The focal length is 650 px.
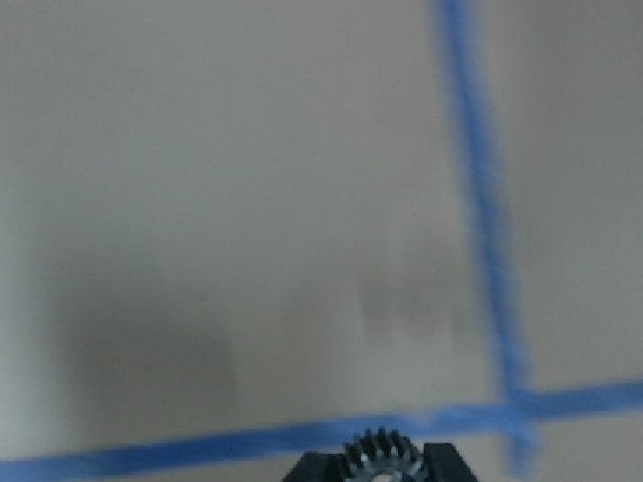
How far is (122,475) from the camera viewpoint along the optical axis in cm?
21.0

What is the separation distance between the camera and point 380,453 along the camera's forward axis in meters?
0.145

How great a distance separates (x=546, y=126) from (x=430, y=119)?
0.035 m

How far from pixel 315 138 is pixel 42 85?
0.081 metres

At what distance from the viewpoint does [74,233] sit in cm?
19.7

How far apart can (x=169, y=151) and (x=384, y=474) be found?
0.112m

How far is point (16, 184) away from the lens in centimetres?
19.5

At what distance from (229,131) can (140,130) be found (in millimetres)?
26

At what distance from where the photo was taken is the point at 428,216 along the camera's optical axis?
0.198 meters

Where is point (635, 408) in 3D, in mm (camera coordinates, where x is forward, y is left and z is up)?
(208, -102, -55)

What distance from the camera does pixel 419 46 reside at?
0.190 meters

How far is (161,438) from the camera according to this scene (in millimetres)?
208

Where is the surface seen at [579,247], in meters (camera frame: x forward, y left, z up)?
(0.200, -0.080, -0.002)

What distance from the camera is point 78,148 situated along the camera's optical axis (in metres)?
0.193

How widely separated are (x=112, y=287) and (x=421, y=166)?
102mm

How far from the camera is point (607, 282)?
0.662 ft

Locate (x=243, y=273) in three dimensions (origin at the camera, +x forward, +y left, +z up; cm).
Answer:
(20.0, 2.4, -1.0)

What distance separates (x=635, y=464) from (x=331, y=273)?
0.392 feet
